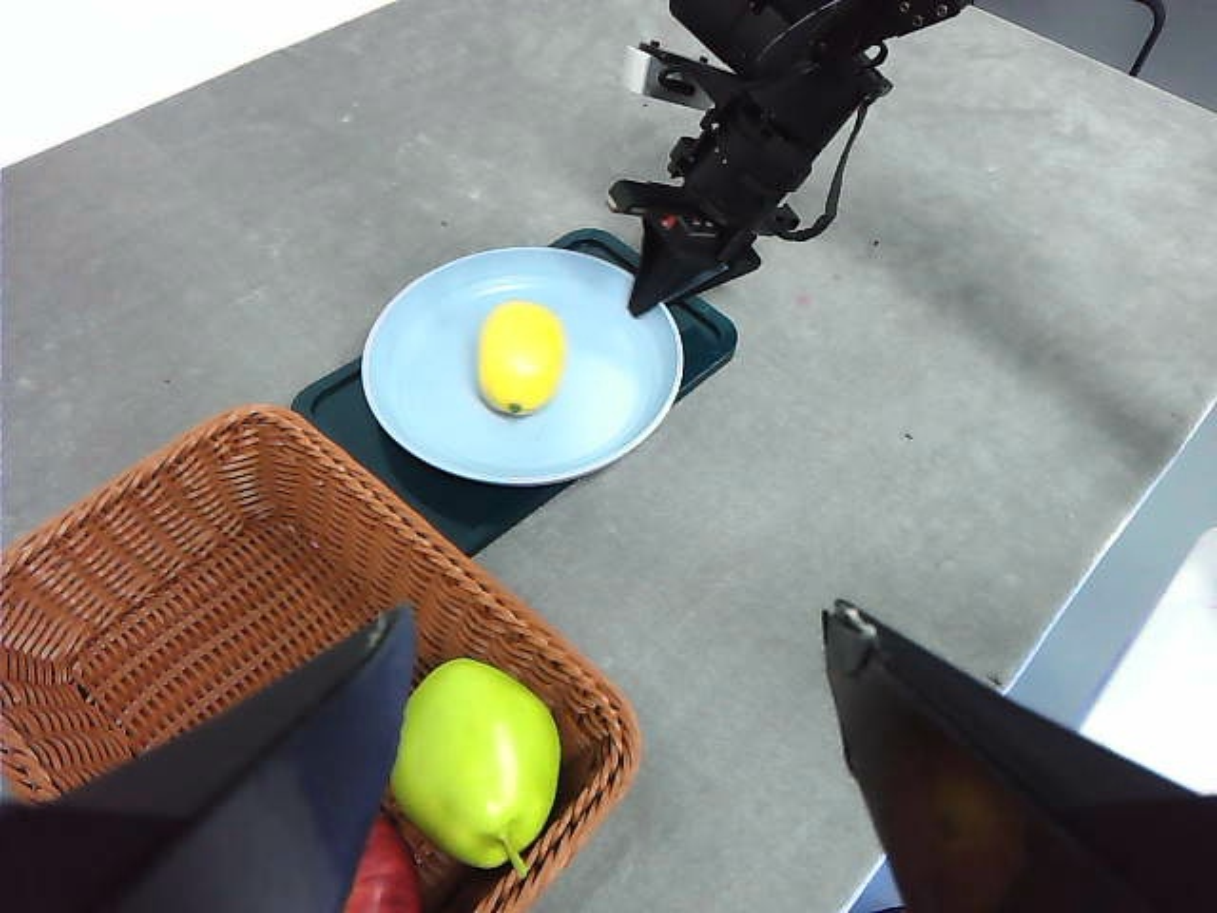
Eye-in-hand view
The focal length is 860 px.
Input: Cutting away the image from the bottom up, is the lemon at (518, 354) gone before the green stemmed fruit at (478, 763)? Return JSON.
Output: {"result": "no"}
Input: Suppose one were moved onto the camera's line of sight to the other, both keeping their distances. Which of the green stemmed fruit at (478, 763) or the lemon at (518, 354) would do the blocking? Return JSON.
Output: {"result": "the green stemmed fruit"}
Input: Suppose a half-photo thumbnail must include the part of the wicker basket at (193, 552). Which half, left or right, should it show? Return JSON.
Output: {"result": "left"}
